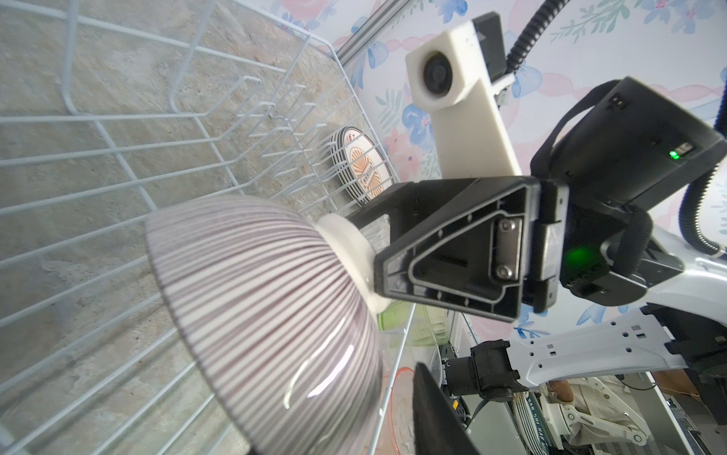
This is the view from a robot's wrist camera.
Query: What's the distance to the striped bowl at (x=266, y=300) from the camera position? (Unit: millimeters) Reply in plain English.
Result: Seen from the camera, the striped bowl at (x=266, y=300) lies at a depth of 61 millimeters.
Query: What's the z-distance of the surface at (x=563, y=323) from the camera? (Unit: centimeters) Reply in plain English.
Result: The camera is separated from the surface at (x=563, y=323) by 69.7 centimeters.
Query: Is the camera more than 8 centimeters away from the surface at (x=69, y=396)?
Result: Yes.
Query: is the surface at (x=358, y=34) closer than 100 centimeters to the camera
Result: Yes.
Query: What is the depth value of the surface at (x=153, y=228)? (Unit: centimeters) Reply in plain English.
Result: The camera sees the surface at (x=153, y=228) at a depth of 6.2 centimeters.
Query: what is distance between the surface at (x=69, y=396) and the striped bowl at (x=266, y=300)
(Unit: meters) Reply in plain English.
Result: From the surface at (x=69, y=396) to the striped bowl at (x=266, y=300) it is 0.184 meters.
